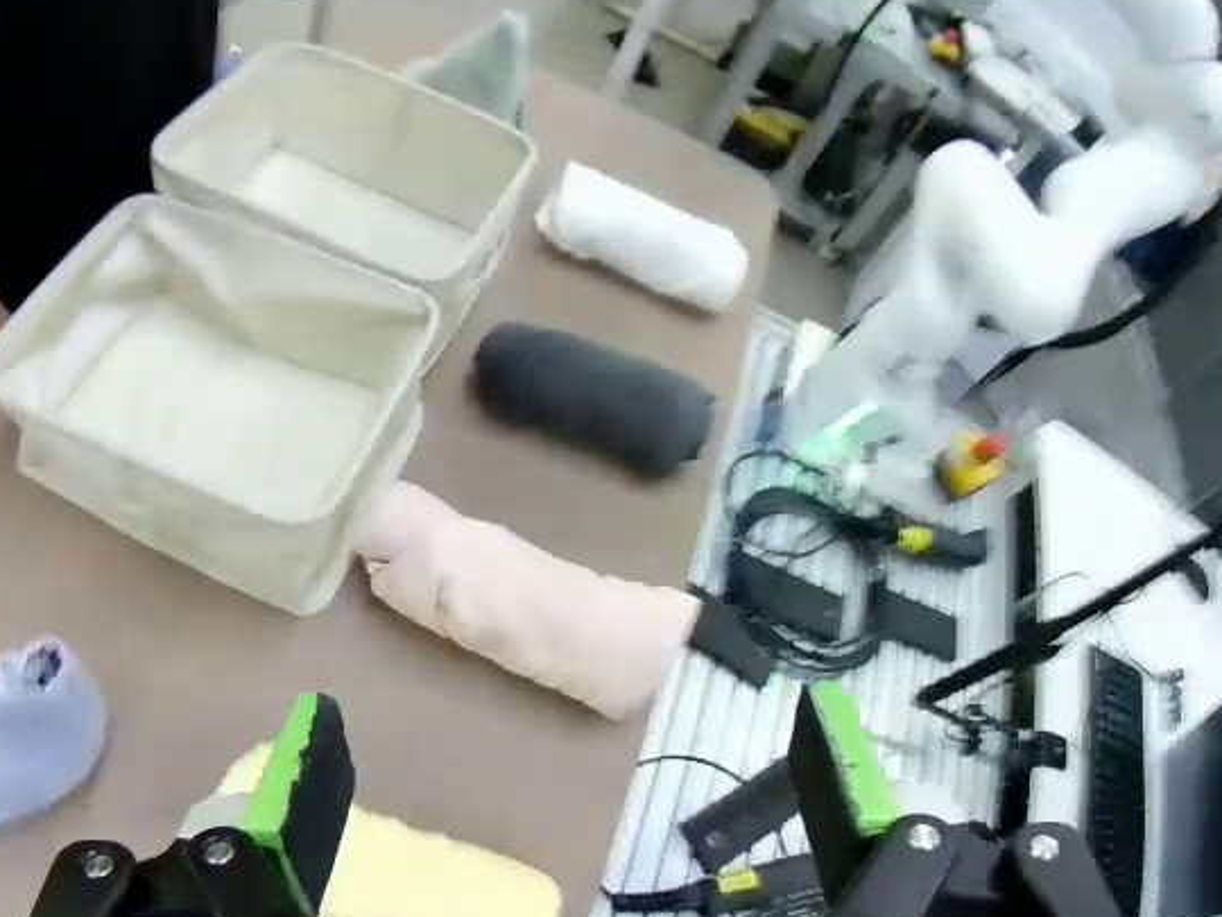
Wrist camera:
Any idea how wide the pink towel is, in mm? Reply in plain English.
The pink towel has a width of 83mm.

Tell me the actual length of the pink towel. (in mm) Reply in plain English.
Physically, the pink towel is about 233mm in length.

